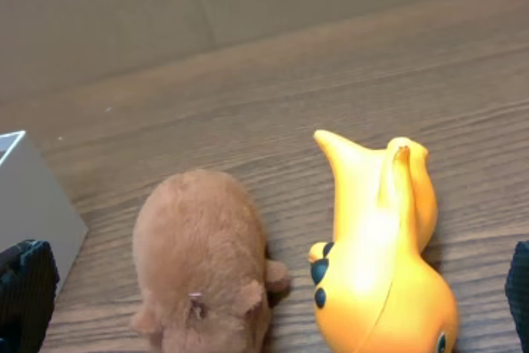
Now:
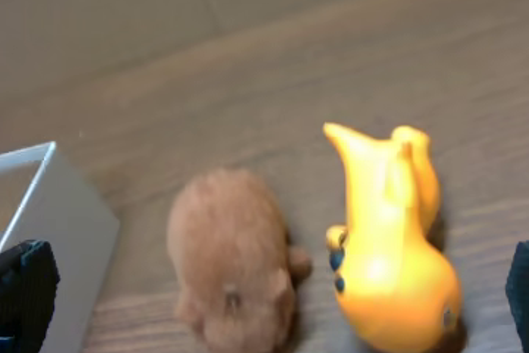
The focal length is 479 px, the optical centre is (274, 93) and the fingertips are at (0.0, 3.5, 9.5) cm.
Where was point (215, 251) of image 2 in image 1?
[182, 252]
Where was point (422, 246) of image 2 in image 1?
[416, 261]
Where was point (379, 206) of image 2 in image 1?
[371, 213]
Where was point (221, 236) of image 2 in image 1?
[191, 235]
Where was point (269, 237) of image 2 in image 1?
[246, 243]
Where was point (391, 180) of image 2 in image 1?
[385, 185]
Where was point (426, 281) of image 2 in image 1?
[420, 299]
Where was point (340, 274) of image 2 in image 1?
[322, 286]
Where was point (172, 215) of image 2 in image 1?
[141, 213]
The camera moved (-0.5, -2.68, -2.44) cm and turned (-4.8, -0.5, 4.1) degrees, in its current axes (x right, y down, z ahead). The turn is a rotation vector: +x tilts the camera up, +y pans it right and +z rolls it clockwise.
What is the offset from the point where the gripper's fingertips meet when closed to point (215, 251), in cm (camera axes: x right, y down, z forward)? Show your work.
Match in image 1: (182, 252)
Lens distortion: small
With the camera's turn undone = (182, 252) rotated by (4.8, 0.5, -4.1) degrees = (198, 214)
Shift in y = 214 - 251 = -37 px
Pixels from centre = 214 - 93 = 121 px
Depth = (focal length * move down - pixels from centre * move ahead) / shift = (479 * (-2.68) - 121 * (-2.44)) / (-37) = (-1283.72 - (-295.24)) / (-37) = -988.48 / (-37) = 26.7 cm
Right of the camera = (x - centre x) * depth / focal length = (215 - 274) * 26.7 / 479 = -3.3 cm
Down from the camera = (y - centre y) * depth / focal length = (251 - 93) * 26.7 / 479 = 8.8 cm
Offset = (right, down, depth) - fingertips = (-3.3, 8.8, 26.7) - (0.0, 3.5, 9.5) = (-3.3, 5.3, 17.2) cm
Would the fingertips close on that exact spot? no
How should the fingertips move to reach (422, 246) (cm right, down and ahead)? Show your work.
Match in image 1: (416, 261)
Lens distortion: small
With the camera's turn undone = (416, 261) rotated by (4.8, 0.5, -4.1) degrees = (427, 207)
Shift in y = 207 - 246 = -39 px
Pixels from centre = 207 - 93 = 114 px
Depth = (focal length * move down - pixels from centre * move ahead) / shift = (479 * (-2.68) - 114 * (-2.44)) / (-39) = (-1283.72 - (-278.16)) / (-39) = -1005.56 / (-39) = 25.8 cm
Right of the camera = (x - centre x) * depth / focal length = (422 - 274) * 25.8 / 479 = 8.0 cm
Down from the camera = (y - centre y) * depth / focal length = (246 - 93) * 25.8 / 479 = 8.2 cm
Offset = (right, down, depth) - fingertips = (8.0, 8.2, 25.8) - (0.0, 3.5, 9.5) = (8.0, 4.7, 16.3) cm
Would the fingertips close on that exact spot? no
